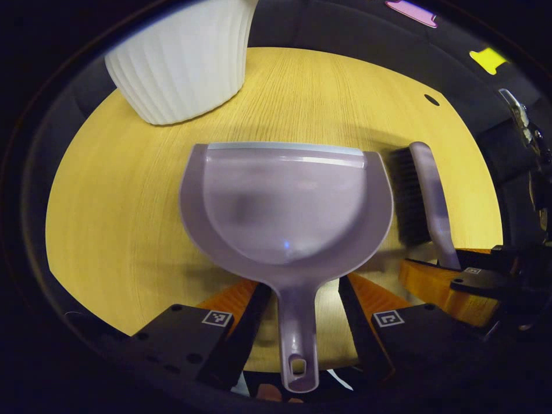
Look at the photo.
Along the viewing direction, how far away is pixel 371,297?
The depth is 0.083 metres.

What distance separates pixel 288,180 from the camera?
The depth is 0.141 metres.

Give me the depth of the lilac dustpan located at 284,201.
0.139 metres, roughly.

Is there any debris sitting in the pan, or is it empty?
The pan looks empty.

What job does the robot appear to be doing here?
It seems to be handling a dustpan and brush, probably to sweep or tidy the table.

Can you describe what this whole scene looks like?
A fisheye view shows a light wood tabletop with a pale purple dustpan in the middle and a matching dark-bristled brush to its right. A white ribbed container stands at the upper left, and black and orange gripper parts reach in from the bottom and the right. The surroundings are dark, with a pink and a yellow item near the top right.

